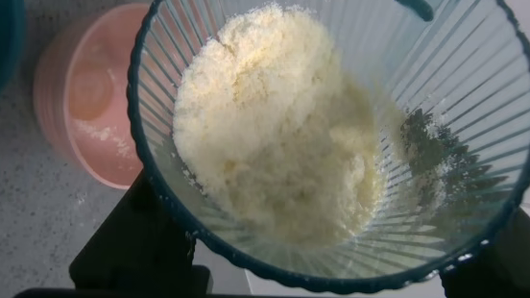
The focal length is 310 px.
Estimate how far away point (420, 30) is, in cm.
10.4
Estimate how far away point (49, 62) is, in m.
0.204
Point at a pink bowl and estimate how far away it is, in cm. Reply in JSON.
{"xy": [96, 80], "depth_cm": 28.0}
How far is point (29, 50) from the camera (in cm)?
22.8
